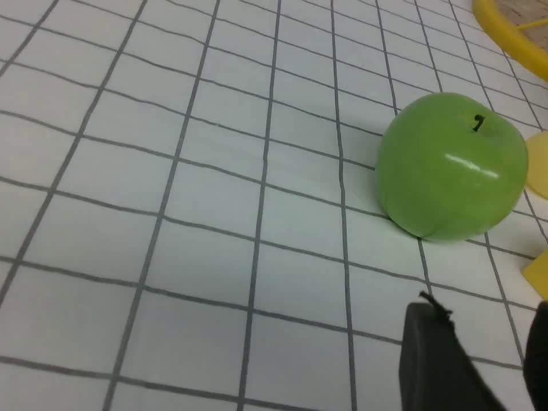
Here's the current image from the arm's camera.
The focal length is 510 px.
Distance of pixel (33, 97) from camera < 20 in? yes
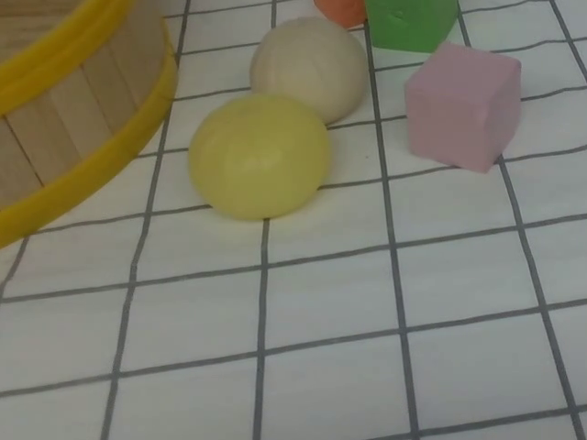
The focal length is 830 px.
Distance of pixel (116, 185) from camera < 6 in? no
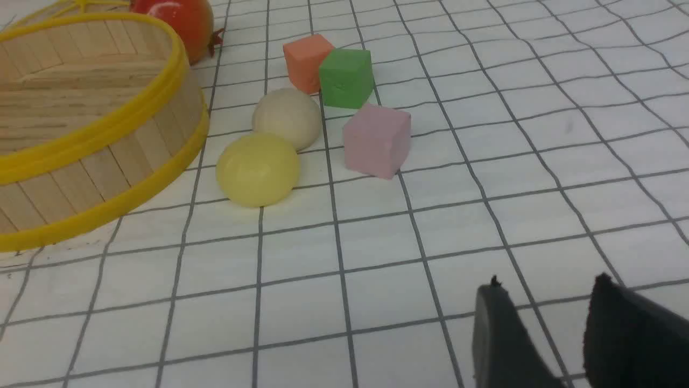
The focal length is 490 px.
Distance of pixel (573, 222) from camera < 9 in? no
